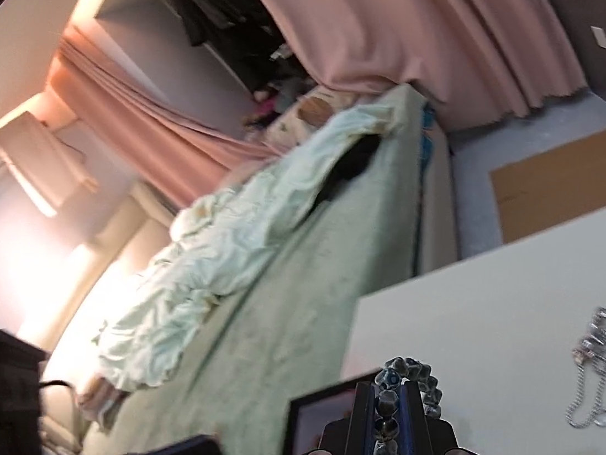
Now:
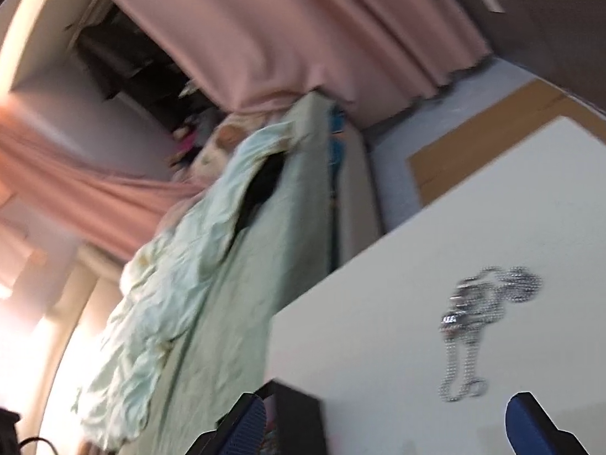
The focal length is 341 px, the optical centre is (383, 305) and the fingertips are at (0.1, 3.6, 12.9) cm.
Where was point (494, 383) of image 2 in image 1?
out of view
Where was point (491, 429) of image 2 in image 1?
out of view
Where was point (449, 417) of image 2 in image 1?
[573, 442]
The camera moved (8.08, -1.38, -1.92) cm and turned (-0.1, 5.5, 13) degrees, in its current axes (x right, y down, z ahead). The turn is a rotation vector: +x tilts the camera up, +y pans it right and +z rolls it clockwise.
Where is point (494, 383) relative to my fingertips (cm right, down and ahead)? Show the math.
In image 1: out of view, so can't triangulate
Depth by eye: about 21.2 cm
Right of the camera: about 7.3 cm
Down from the camera: about 5.1 cm
Offset = (right, down, depth) - fingertips = (7.3, 5.1, 21.2) - (0.1, 3.6, 12.9) = (7.2, 1.5, 8.3) cm
Between the fingers? no
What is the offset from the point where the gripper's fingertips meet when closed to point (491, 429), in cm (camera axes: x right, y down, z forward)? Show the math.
In image 1: out of view, so can't triangulate
Depth by eye: about 19.8 cm
Right of the camera: about 6.8 cm
Down from the camera: about 7.8 cm
Offset = (right, down, depth) - fingertips = (6.8, 7.8, 19.8) - (0.1, 3.6, 12.9) = (6.7, 4.2, 6.9) cm
Between the fingers? no
